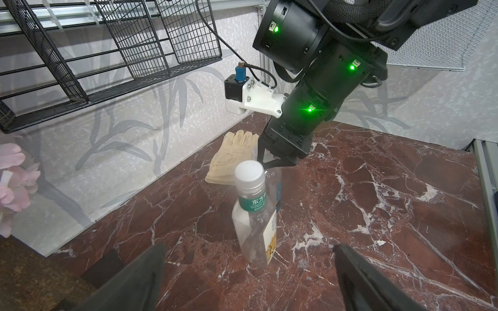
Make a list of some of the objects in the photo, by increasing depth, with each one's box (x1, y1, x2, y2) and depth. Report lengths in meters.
clear plastic bottle: [232, 160, 276, 268]; 0.246 m
beige glove: [205, 130, 259, 185]; 0.601 m

